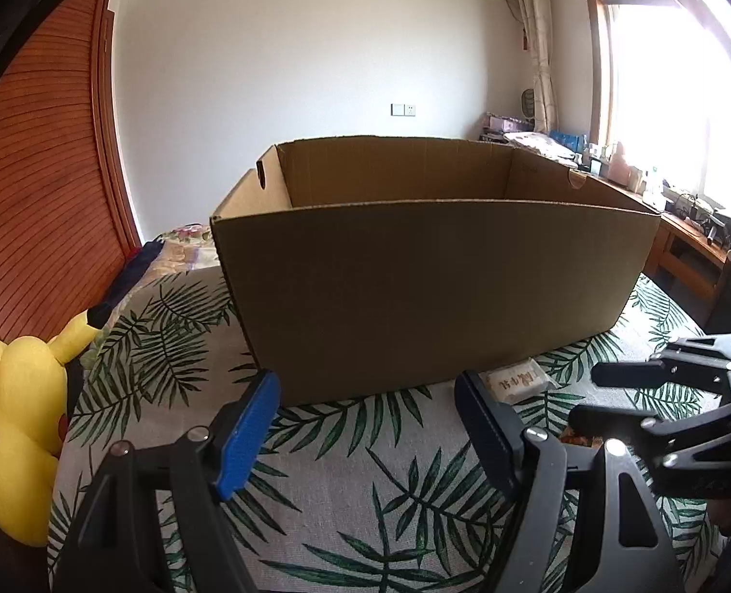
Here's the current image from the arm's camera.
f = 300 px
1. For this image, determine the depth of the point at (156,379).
7.1 inches
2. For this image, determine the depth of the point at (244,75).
51.2 inches
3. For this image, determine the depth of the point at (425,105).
65.7 inches
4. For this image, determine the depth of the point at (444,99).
65.1 inches
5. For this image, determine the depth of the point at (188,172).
61.2 inches
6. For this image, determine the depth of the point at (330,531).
4.3 inches
